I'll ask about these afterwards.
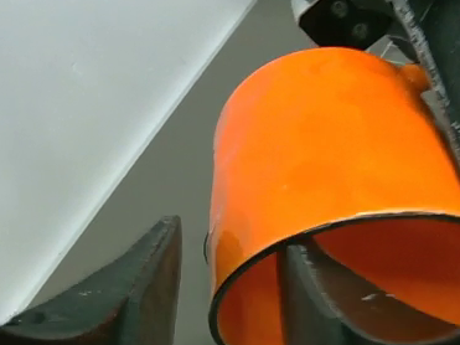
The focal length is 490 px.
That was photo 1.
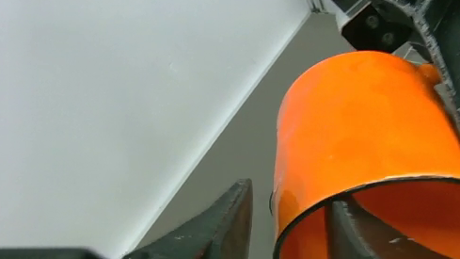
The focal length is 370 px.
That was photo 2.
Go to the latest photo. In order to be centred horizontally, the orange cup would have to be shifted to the left.
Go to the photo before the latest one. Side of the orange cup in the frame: right.
